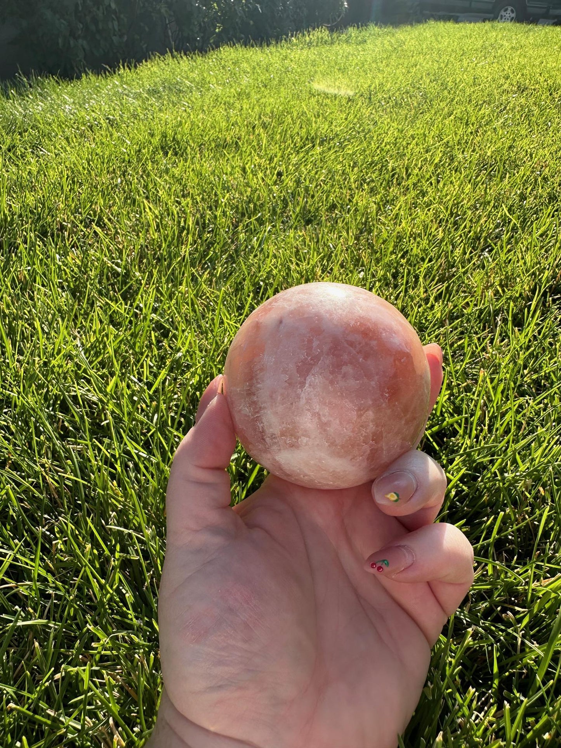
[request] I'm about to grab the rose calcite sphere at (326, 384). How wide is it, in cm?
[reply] approximately 6.8 cm
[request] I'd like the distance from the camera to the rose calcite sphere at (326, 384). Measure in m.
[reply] approximately 0.258 m
